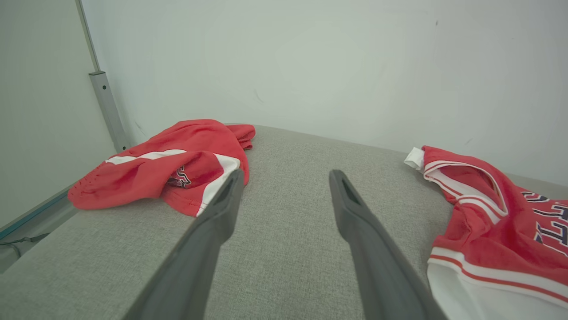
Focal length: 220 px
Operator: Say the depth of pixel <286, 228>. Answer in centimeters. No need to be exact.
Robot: 22
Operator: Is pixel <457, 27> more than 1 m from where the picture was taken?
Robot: no
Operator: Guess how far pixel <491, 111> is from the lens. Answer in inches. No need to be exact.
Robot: 19
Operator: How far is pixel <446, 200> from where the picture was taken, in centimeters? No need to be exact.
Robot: 28
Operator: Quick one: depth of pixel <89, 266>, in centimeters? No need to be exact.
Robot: 18
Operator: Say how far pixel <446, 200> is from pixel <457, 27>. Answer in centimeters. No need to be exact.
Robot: 39
